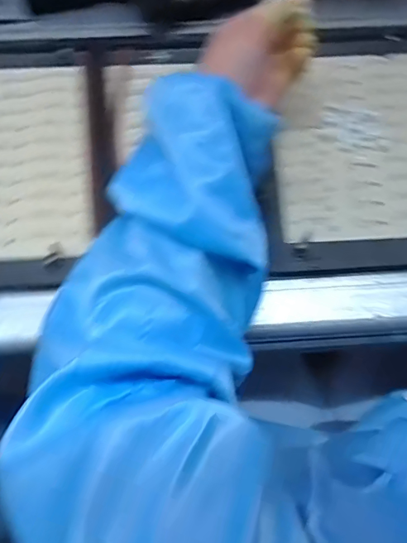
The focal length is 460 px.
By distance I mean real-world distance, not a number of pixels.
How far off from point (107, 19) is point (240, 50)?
0.20 meters

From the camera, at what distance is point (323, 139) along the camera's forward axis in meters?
0.44

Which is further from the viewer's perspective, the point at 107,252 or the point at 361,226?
the point at 361,226

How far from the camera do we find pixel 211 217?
12.17 inches

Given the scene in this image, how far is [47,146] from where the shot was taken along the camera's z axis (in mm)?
458

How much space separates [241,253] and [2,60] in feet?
1.18

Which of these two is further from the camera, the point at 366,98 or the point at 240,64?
the point at 366,98

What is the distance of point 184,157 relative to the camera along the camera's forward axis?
1.050 feet

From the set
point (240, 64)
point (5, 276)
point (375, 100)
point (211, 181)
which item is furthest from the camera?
point (375, 100)

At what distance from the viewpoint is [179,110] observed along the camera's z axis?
0.32 m

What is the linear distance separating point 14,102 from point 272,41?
0.27 m

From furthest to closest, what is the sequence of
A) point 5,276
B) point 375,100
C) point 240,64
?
point 375,100 → point 5,276 → point 240,64

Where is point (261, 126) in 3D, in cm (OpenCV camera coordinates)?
(4.3, -10.7, 34.2)

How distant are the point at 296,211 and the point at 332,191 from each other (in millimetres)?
39

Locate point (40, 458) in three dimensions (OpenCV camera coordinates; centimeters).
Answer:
(-8.1, 9.3, 23.4)

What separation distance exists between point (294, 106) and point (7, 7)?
31.0cm

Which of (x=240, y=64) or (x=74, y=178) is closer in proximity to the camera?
(x=240, y=64)

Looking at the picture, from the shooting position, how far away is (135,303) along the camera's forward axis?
0.31 meters

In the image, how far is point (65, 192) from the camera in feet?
1.44

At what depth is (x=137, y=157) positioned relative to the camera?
1.142 ft

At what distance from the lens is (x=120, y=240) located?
335mm

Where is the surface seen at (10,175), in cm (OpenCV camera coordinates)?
(-18.0, -9.0, 44.7)

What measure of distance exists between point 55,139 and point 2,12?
153 millimetres
